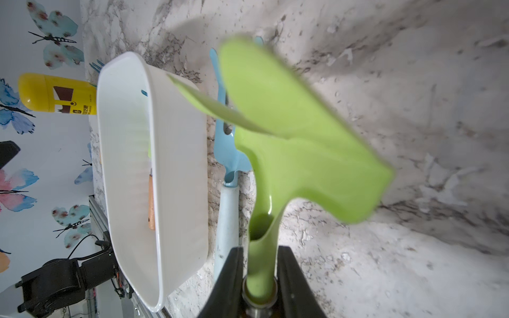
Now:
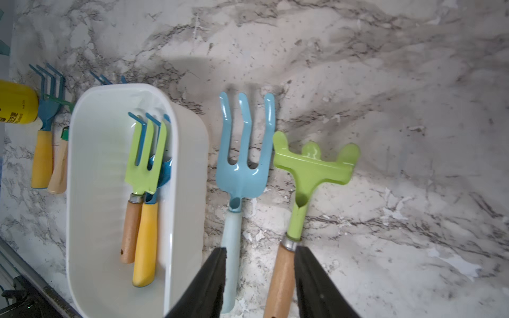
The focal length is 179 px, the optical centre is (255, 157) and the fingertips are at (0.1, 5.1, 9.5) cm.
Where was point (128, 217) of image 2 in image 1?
[148, 189]
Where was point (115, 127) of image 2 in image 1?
[135, 107]
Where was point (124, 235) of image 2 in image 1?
[149, 205]
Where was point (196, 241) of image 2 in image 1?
[198, 217]
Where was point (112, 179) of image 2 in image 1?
[138, 155]
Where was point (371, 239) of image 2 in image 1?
[399, 231]
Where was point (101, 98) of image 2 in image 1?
[112, 78]
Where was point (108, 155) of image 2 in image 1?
[132, 133]
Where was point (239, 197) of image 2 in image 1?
[234, 170]
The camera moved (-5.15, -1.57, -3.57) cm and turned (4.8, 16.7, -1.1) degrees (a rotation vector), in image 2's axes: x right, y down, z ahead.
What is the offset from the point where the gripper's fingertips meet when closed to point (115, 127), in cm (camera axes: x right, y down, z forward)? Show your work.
In image 1: (135, 107)
Lens distortion: small
Without the rotation = (135, 107) rotated by (-4.8, -16.7, 1.1) degrees = (44, 107)
Parallax in x = 44 - 115 = -71 px
Pixels from centre = 44 - 255 = -211 px
Depth = (focal length * move right - pixels from centre * move ahead) / parallax = (179 * (-5.15) - (-211) * (-3.57)) / (-71) = (-921.85 - 753.27) / (-71) = -1675.12 / (-71) = 23.6 cm
Right of the camera ≈ -18.6 cm
Down from the camera ≈ -3.7 cm
From the fingertips = (right, down, depth) - fingertips = (-18.6, -3.7, 23.6) - (0.1, 5.1, 9.5) = (-18.7, -8.8, 14.1) cm
Between the fingers? no
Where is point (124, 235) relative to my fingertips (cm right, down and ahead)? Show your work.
In image 1: (149, 205)
Lens distortion: small
Without the rotation = (149, 205) rotated by (-4.8, -16.7, 1.1) degrees = (54, 234)
Parallax in x = 54 - 124 = -70 px
Pixels from centre = 54 - 255 = -201 px
Depth = (focal length * move right - pixels from centre * move ahead) / parallax = (179 * (-5.15) - (-201) * (-3.57)) / (-70) = (-921.85 - 717.57) / (-70) = -1639.42 / (-70) = 23.4 cm
Right of the camera ≈ -17.2 cm
Down from the camera ≈ 9.5 cm
From the fingertips = (right, down, depth) - fingertips = (-17.2, 9.5, 23.4) - (0.1, 5.1, 9.5) = (-17.3, 4.4, 13.9) cm
Between the fingers? no
